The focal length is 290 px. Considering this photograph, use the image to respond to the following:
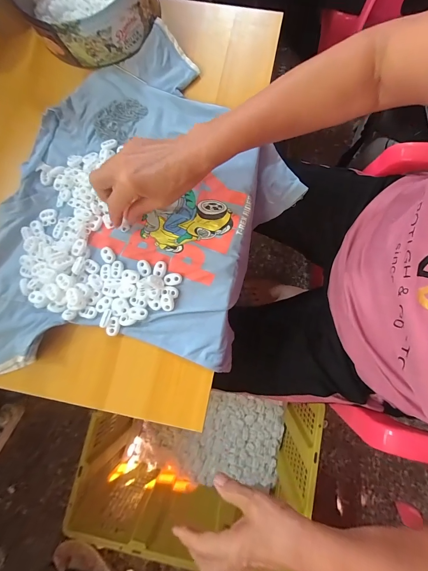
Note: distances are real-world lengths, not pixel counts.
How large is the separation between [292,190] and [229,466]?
0.737m

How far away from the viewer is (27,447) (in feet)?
3.114

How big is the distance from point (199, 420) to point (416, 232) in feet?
1.024

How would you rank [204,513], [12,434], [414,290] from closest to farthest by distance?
1. [414,290]
2. [204,513]
3. [12,434]

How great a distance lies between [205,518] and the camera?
2.463ft

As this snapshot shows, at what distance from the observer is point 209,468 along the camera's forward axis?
0.832 m

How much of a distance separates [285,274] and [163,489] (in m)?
0.637

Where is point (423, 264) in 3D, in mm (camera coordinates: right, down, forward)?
(162, -19, 205)

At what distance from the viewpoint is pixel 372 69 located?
240 mm

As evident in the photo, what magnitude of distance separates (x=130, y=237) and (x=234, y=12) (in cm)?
37.7

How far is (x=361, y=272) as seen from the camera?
34.9 cm

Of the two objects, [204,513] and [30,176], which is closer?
[30,176]

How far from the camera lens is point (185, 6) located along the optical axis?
1.283 ft

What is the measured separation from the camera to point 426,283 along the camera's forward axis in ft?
0.667

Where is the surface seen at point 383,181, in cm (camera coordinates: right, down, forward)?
(28.8, -18.1, 43.5)

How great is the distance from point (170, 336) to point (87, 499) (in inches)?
23.65

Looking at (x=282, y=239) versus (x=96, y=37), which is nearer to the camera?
(x=96, y=37)

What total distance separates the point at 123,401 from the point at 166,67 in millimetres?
455

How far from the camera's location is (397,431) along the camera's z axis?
388mm

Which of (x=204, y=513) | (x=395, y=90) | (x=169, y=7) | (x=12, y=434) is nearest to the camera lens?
(x=395, y=90)

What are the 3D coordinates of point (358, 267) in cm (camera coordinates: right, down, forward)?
(18.9, -2.9, 35.6)

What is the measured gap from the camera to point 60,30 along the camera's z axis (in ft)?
1.107

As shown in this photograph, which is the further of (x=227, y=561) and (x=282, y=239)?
(x=282, y=239)
